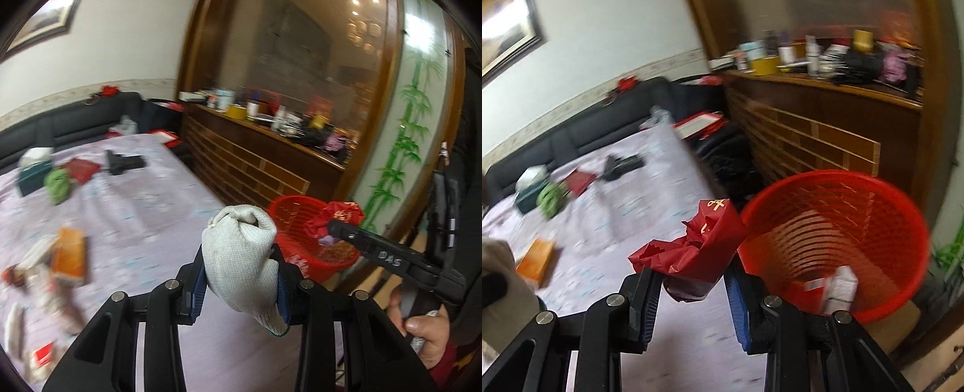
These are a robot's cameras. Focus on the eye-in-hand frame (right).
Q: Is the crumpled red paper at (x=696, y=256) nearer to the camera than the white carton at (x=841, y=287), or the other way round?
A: the crumpled red paper
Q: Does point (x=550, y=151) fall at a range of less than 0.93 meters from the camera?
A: no
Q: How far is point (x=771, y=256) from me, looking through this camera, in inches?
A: approx. 11.8 inches
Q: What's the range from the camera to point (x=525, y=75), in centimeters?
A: approx. 119.8 centimeters
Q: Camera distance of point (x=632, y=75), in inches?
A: approx. 60.1 inches
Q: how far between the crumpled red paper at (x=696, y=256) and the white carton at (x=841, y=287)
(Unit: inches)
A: approx. 11.8 inches
